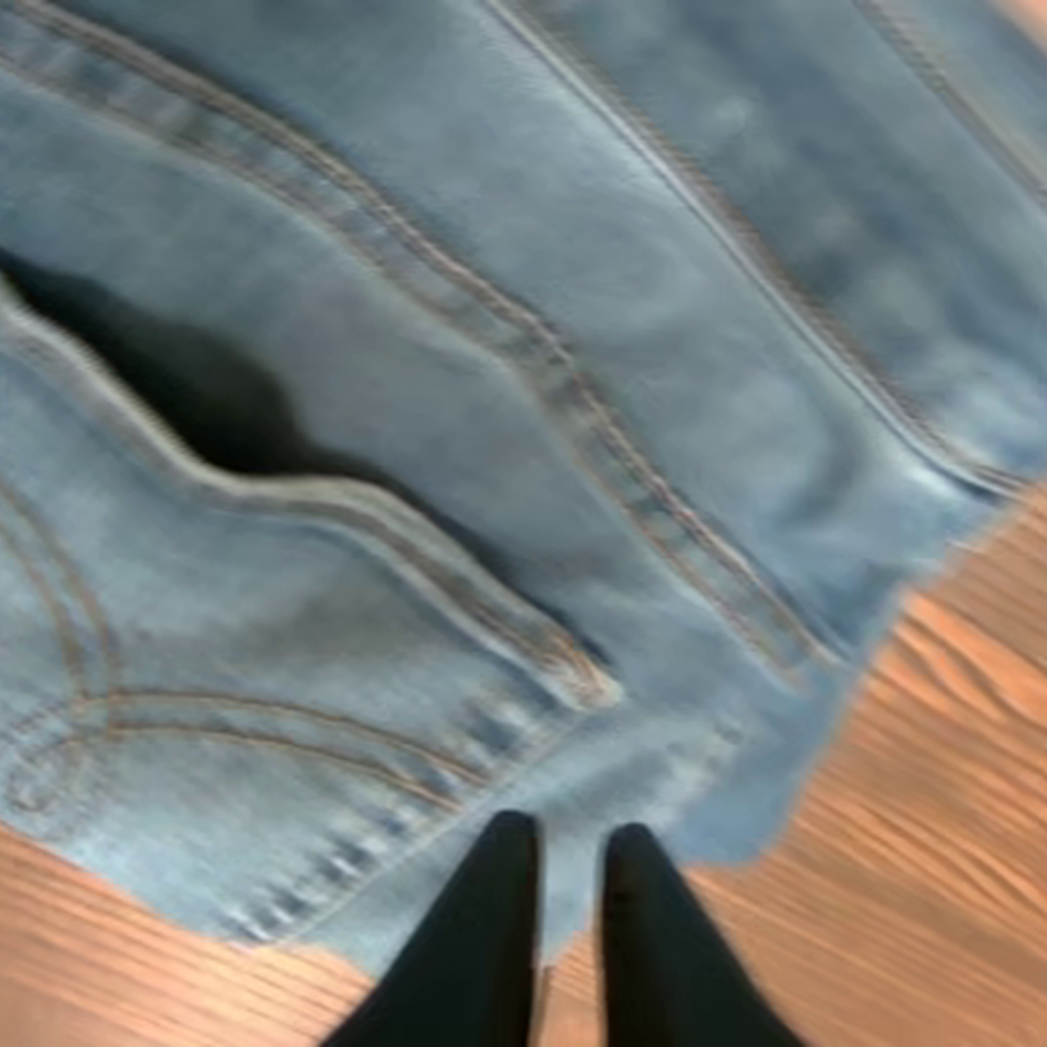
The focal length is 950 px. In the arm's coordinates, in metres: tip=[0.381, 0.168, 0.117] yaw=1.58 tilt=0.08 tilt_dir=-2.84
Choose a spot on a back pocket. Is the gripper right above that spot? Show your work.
Back pocket: at (181, 655)
Where the gripper would land: (585, 477)
Offset right in the picture ≈ -0.087 m
Offset up in the picture ≈ -0.037 m
Picture right, in the arm's axes = (cos(yaw), sin(yaw)) = (cos(1.58), sin(1.58)) = (-0.009, 1.000)
Picture up, in the arm's axes = (-sin(yaw), cos(yaw)) = (-1.000, -0.009)
Move = offset right · picture right + offset up · picture up = -0.087 · (-0.009, 1.000) + (-0.037) · (-1.000, -0.009) = (0.038, -0.087) m
Target = tip + move = (0.381, 0.168) + (0.038, -0.087) = (0.419, 0.081) m
Length of the move = √(0.038² + (-0.087)²) = 0.095 m
Lined up (within 0.02 m)? 0.095 ≥ 0.02, so no
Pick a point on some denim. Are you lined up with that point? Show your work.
Denim: at (350, 402)
Where the gripper would land: (585, 477)
Offset right in the picture ≈ -0.050 m
Offset up in the picture ≈ 0.016 m
Picture right, in the arm's axes = (cos(yaw), sin(yaw)) = (cos(1.58), sin(1.58)) = (-0.009, 1.000)
Picture up, in the arm's axes = (-sin(yaw), cos(yaw)) = (-1.000, -0.009)
Move = offset right · picture right + offset up · picture up = -0.050 · (-0.009, 1.000) + 0.016 · (-1.000, -0.009) = (-0.016, -0.050) m
Target = tip + move = (0.381, 0.168) + (-0.016, -0.050) = (0.365, 0.118) m
Length of the move = √((-0.016)² + (-0.050)²) = 0.052 m
Lined up (within 0.02 m)? 0.052 ≥ 0.02, so no
